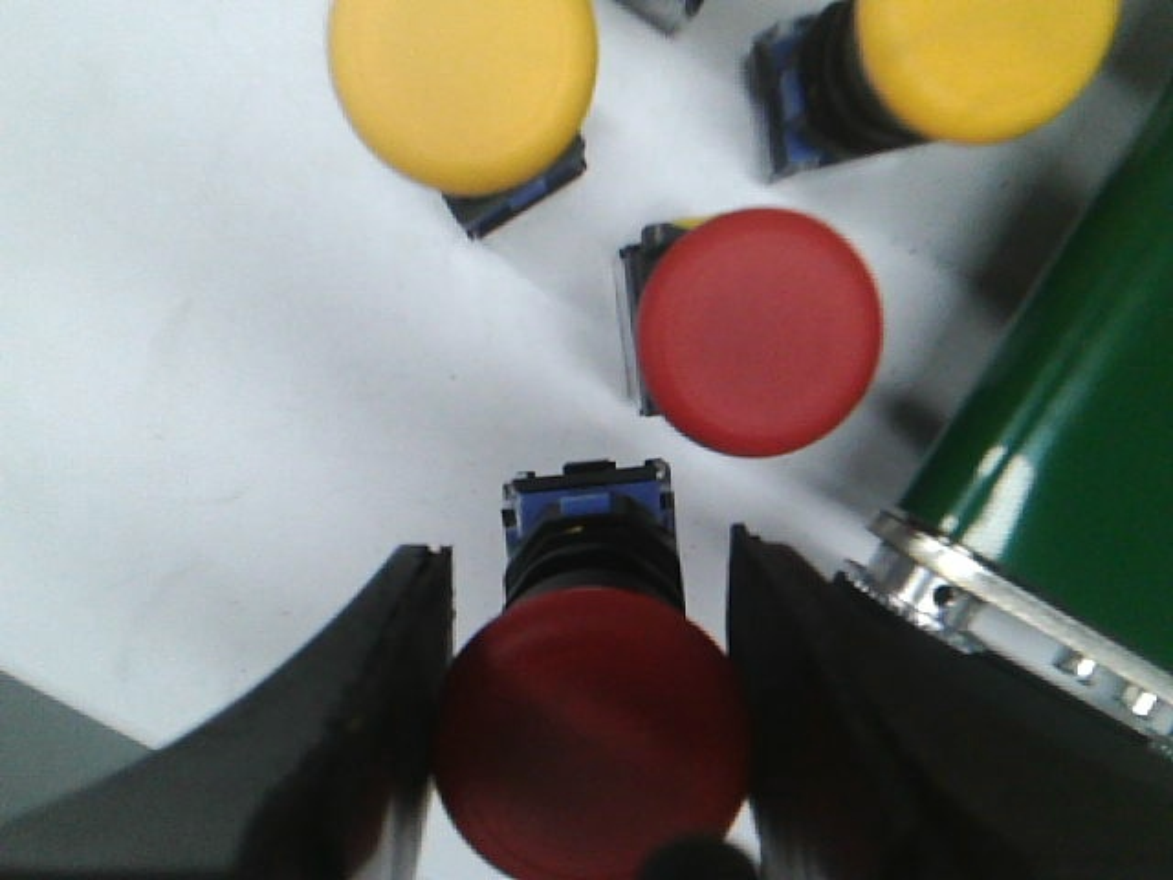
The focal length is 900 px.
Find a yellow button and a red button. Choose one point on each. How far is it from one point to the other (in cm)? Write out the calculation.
Yellow button: at (466, 92), depth ≈ 12.9 cm
Red button: at (759, 325), depth ≈ 13.7 cm
Gap across the image ≈ 5.4 cm
Depth gap = 13.7 - 12.9 = 0.8 cm
Straight-line distance = √(gap across the image² + depth gap²) = √(5.4² + 0.8²) = 5.5 cm
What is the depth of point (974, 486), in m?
0.15
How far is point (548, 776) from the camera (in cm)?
10.2
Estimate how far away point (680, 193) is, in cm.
20.8
